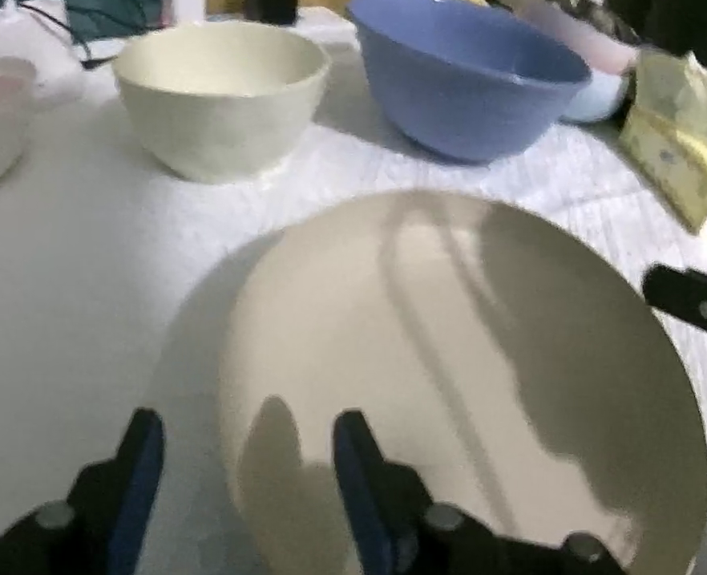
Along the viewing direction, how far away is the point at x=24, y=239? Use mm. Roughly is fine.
Approximately 212 millimeters.
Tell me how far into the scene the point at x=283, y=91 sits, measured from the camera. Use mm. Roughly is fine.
Approximately 221 millimeters.
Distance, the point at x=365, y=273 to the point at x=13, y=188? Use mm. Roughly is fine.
Approximately 214 millimeters.
